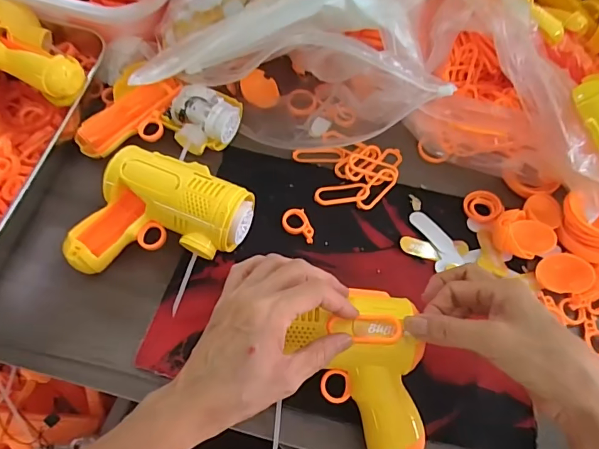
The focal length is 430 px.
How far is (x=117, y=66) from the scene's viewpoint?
1.521 feet

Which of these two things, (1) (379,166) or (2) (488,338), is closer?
(2) (488,338)

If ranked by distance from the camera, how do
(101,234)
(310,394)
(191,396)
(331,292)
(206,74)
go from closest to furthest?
(191,396) → (331,292) → (310,394) → (101,234) → (206,74)

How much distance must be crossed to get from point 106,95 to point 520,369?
1.516ft

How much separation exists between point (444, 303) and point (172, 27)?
0.385 meters

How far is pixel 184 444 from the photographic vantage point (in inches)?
10.06

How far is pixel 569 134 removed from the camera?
351 mm

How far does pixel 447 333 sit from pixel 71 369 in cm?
28.6

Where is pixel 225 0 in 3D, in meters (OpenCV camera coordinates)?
(-0.074, -0.226, 0.432)

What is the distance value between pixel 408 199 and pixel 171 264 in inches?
9.33

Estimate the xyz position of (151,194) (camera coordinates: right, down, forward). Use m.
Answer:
(-0.124, -0.025, 0.358)

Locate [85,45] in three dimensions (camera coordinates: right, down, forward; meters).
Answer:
(-0.234, -0.197, 0.470)

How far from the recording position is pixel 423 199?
1.412ft

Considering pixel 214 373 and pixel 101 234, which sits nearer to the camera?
pixel 214 373

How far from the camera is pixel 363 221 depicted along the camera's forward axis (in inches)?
16.45

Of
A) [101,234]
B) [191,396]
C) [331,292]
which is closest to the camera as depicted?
[191,396]

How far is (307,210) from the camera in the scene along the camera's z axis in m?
0.416

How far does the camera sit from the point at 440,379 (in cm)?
36.0

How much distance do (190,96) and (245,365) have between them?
28.6 centimetres

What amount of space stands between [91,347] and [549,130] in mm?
425

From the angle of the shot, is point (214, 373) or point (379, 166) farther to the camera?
point (379, 166)

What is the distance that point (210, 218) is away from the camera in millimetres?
353

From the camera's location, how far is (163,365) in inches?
13.77
